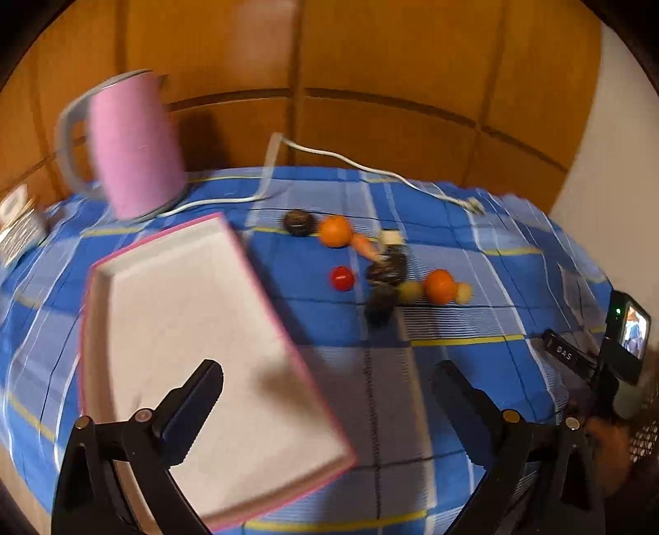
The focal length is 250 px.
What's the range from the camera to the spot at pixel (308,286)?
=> That's 10.4 in.
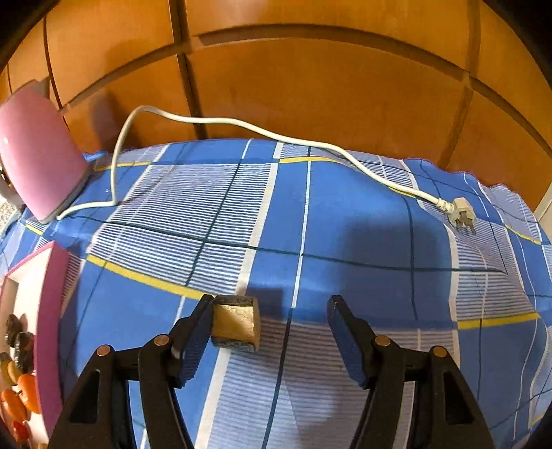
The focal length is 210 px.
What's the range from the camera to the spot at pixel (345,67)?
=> That's 7.1 in.
